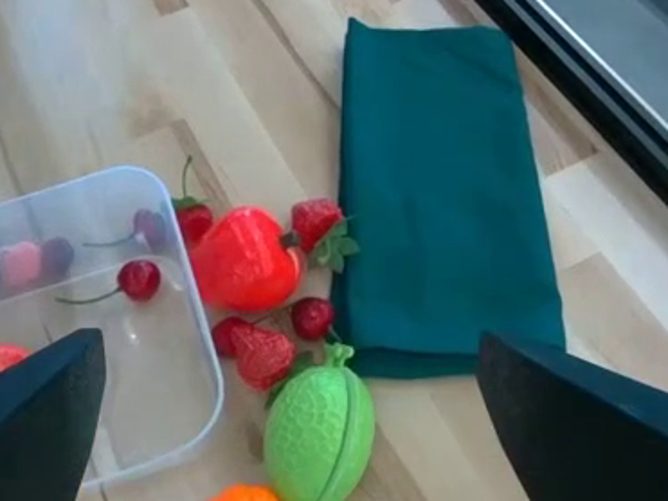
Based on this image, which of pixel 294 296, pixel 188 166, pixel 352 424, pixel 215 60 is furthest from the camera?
pixel 215 60

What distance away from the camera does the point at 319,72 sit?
409 mm

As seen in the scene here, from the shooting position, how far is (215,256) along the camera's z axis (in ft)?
0.99

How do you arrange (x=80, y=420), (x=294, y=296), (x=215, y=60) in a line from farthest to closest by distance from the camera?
(x=215, y=60)
(x=294, y=296)
(x=80, y=420)

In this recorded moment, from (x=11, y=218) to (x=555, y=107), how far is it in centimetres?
33.9

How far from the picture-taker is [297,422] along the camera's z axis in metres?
0.27

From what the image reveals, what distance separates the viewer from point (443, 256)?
34.4 centimetres

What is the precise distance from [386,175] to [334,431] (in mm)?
163

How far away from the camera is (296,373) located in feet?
0.98

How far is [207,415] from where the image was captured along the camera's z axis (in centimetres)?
30.5

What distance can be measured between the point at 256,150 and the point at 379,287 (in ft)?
0.41

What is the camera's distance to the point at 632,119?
384 millimetres

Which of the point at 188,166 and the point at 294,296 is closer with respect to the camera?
the point at 294,296

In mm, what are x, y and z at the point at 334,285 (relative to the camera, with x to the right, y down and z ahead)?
(-1, 20, 337)

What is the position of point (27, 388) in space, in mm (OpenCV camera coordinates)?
(-41, 18, 73)

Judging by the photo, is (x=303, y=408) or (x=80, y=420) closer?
(x=80, y=420)

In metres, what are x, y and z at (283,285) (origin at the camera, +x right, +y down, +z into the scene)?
(-0.027, 0.018, 0.302)

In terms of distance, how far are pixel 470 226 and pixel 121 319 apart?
0.21 meters

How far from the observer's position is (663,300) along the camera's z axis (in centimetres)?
34.9

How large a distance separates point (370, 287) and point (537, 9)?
0.23 meters

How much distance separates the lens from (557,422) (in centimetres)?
9.0

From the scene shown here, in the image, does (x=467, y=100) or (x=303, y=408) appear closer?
(x=303, y=408)
